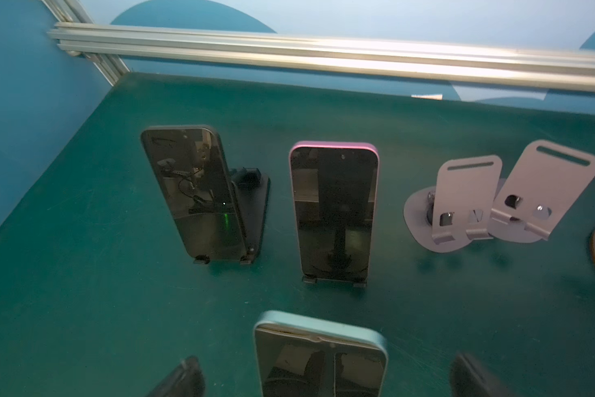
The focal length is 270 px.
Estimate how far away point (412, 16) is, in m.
0.357
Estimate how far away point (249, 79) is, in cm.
49.0
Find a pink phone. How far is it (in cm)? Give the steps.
Position in the image: (334, 169)
Edges: (295, 211), (374, 215)
Size in the image = sqrt((374 - 295)**2 + (215 - 211)**2) = 79 px
Real size ~ 6.9 cm
Depth = focal length * real size / size in the image = 270 * 6.9 / 79 = 23.6 cm
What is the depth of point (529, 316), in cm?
27.8
